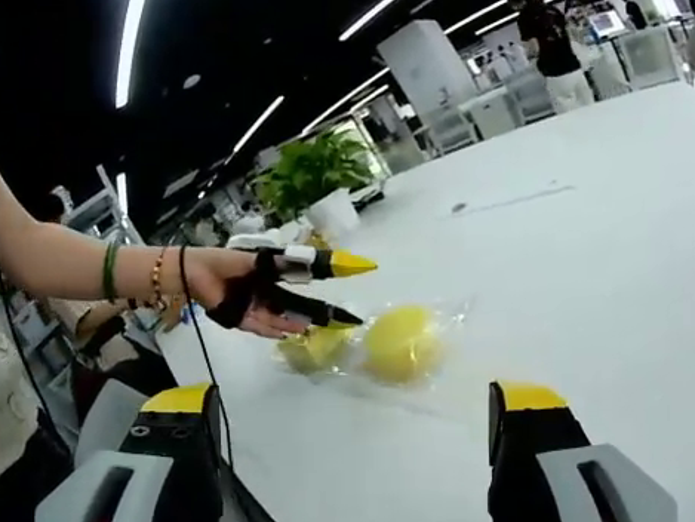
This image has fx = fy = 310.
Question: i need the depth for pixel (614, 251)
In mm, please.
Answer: around 243mm

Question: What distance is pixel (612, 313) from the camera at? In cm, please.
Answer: around 19.4cm

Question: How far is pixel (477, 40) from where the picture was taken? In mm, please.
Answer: around 4613mm

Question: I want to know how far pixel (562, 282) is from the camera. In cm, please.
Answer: around 26.9cm

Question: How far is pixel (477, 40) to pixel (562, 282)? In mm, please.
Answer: around 6545mm

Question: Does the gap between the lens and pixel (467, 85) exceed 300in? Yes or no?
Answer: no

